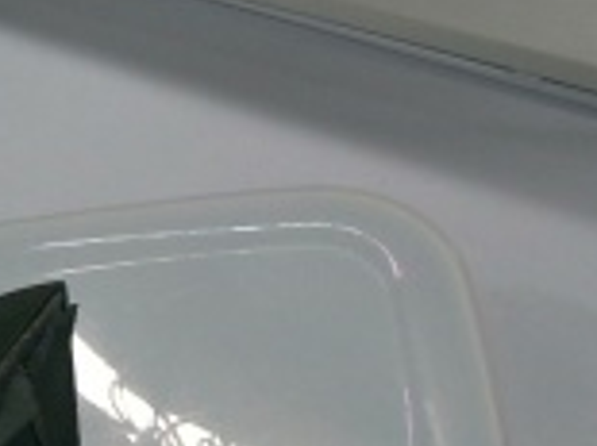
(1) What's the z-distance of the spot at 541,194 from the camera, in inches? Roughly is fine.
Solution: around 10 in
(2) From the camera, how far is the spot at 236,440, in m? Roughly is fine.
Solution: around 0.21 m
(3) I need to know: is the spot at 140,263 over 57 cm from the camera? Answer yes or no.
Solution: no
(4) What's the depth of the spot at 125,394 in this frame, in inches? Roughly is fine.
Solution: around 9 in
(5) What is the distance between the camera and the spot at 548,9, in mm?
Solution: around 278 mm
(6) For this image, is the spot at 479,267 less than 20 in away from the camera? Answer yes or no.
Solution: yes
